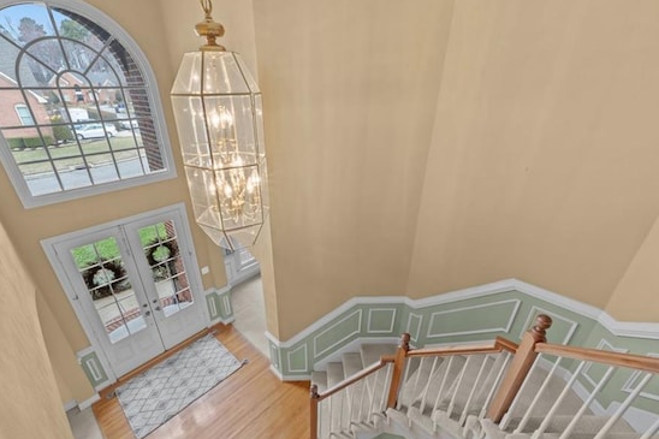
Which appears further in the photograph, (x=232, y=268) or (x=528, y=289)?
(x=232, y=268)

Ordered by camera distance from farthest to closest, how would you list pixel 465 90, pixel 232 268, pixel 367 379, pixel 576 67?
pixel 232 268
pixel 367 379
pixel 465 90
pixel 576 67

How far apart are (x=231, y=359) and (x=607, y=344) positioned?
426 cm

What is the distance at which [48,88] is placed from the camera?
2.68 meters

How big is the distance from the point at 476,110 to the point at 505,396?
7.02ft

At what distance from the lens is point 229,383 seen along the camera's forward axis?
375 cm

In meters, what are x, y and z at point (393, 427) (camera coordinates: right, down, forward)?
(0.59, 1.97, 2.62)

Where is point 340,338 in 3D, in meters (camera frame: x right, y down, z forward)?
(0.13, 1.62, 3.76)

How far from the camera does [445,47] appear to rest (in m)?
2.49

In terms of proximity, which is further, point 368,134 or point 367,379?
point 367,379

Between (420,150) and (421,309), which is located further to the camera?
(421,309)

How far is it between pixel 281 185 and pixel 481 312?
245 cm

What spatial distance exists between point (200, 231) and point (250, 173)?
101 inches

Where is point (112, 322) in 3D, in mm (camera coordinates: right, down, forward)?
(-2917, 1387, 3520)

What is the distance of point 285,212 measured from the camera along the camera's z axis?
109 inches

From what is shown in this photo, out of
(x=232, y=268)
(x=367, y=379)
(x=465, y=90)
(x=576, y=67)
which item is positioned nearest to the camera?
(x=576, y=67)

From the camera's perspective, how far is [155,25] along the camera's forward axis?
3.12 meters

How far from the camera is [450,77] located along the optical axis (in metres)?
2.54

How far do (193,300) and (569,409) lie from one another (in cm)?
462

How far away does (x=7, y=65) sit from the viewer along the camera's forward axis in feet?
8.03

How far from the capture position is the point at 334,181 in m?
2.83

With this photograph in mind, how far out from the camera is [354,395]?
3207mm

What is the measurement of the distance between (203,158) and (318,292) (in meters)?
2.08
